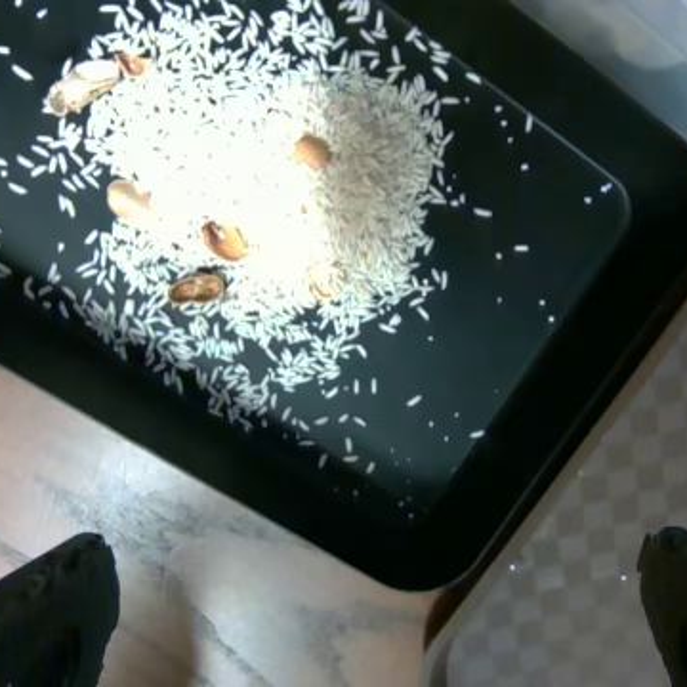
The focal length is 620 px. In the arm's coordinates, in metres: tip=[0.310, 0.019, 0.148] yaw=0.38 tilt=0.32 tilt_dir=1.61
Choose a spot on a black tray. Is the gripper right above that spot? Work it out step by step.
Black tray: pixel (512, 369)
Going straight down, the gripper lands at: (329, 370)
Error right in the image ≈ 0.074 m
Error up in the image ≈ -0.001 m
Image right, in the arm's axes = (cos(yaw), sin(yaw)) = (cos(0.38), sin(0.38)) = (0.929, 0.371)
Image up, in the arm's axes = (-sin(yaw), cos(yaw)) = (-0.371, 0.929)
Move = error right × image right + error up × image up = 0.074 × (0.929, 0.371) + (-0.001) × (-0.371, 0.929) = (0.069, 0.027) m
Target = tip + move = (0.310, 0.019) + (0.069, 0.027) = (0.379, 0.046) m
Length of the move = √(0.069² + 0.027²) = 0.074 m
Lined up (within 0.02 m)? 0.074 ≥ 0.02, so no
